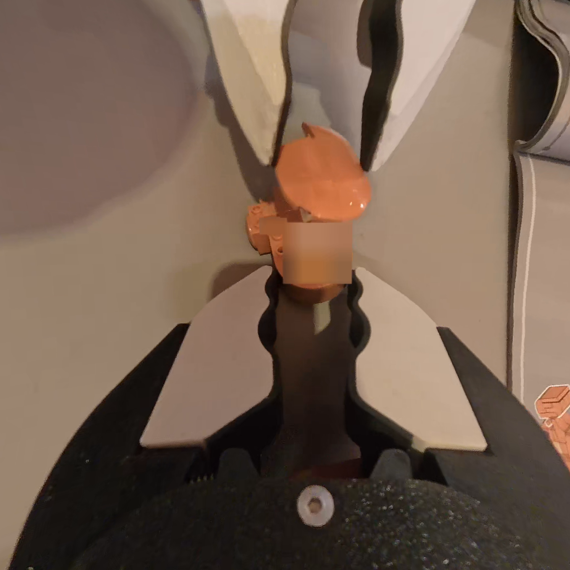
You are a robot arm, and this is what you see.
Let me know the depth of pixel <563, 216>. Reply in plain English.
It's about 148 mm away.
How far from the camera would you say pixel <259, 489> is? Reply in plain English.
The camera is 51 mm from pixel <259, 489>.
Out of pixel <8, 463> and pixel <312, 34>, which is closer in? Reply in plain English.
Closer: pixel <8, 463>
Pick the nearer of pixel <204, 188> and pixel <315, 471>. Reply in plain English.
Going with pixel <315, 471>.
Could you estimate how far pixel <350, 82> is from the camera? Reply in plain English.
Somewhere near 179 mm.
